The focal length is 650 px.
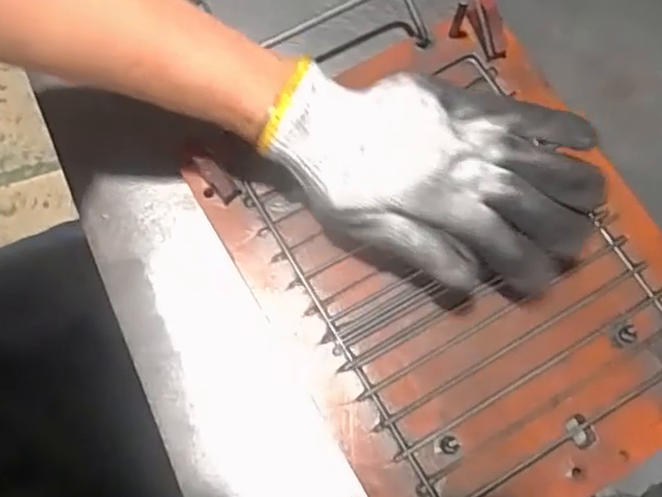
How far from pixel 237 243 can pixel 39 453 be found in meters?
0.198

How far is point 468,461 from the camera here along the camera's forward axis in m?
0.371

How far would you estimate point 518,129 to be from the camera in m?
0.370

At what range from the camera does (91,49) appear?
31.3 centimetres

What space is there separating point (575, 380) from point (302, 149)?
0.696ft

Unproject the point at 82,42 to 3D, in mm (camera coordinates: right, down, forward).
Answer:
(-119, -98, 310)

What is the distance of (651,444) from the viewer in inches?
14.84

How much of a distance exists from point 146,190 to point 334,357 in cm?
16.9

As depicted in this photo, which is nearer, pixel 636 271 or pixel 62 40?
pixel 62 40

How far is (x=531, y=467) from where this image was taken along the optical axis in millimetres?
372

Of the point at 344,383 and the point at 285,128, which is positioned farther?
the point at 344,383

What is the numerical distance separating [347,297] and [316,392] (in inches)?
2.40

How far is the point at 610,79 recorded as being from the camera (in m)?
0.469

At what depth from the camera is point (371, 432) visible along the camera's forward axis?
0.376 meters

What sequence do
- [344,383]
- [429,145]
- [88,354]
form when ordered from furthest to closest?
[88,354] > [344,383] > [429,145]

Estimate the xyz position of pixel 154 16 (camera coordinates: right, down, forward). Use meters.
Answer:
(-0.087, -0.114, 0.323)

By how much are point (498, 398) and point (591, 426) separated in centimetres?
5.6

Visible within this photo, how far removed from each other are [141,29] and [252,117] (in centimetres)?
6.9

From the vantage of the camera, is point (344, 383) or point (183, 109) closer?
point (183, 109)

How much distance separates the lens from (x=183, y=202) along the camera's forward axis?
431 mm

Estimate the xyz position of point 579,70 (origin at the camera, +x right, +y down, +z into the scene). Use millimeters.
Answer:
(179, -128, 473)

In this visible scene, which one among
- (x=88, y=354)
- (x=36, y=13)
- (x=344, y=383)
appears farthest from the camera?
(x=88, y=354)

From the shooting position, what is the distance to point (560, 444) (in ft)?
1.236
